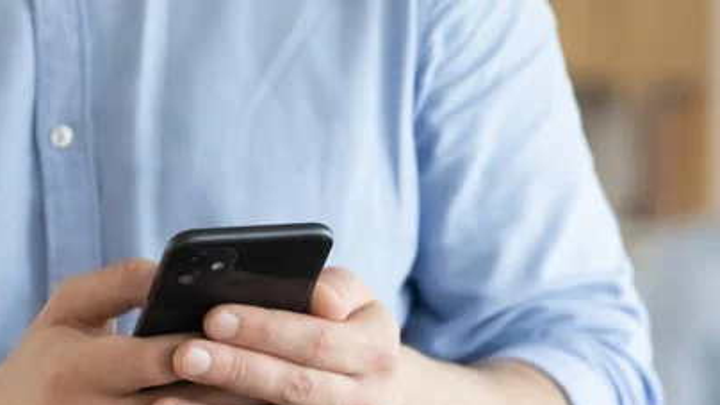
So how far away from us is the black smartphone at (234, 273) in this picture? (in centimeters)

about 109.3 centimeters

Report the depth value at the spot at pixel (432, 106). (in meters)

about 1.348 meters

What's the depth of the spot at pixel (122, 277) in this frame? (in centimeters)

about 114.0 centimeters

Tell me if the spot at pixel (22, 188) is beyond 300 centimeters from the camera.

no

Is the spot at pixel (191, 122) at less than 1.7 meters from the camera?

yes

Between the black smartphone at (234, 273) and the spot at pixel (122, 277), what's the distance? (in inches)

about 2.8 inches

